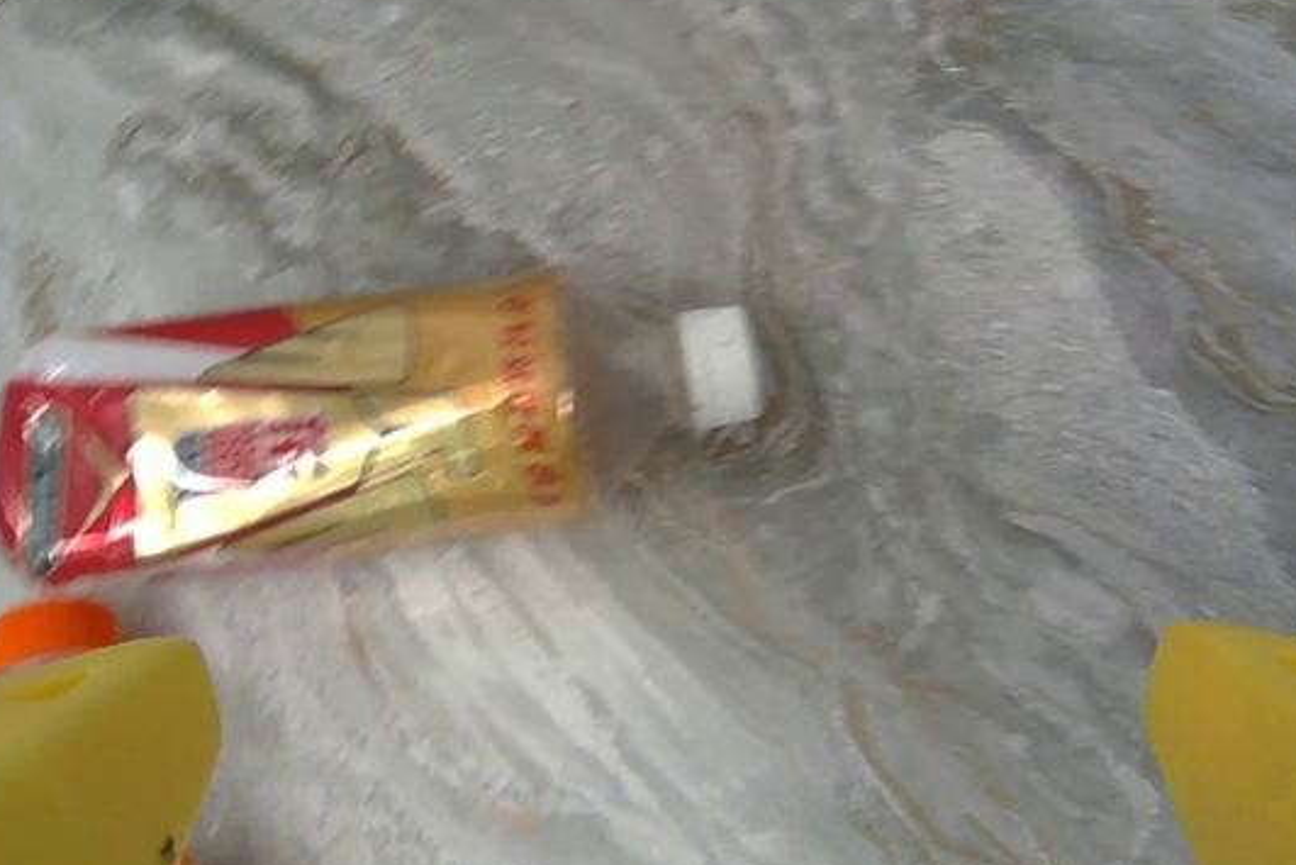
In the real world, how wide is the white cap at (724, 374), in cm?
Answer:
1.8 cm.
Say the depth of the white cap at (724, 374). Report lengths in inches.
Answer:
9.1 in.
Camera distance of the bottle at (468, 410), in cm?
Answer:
21.5 cm.
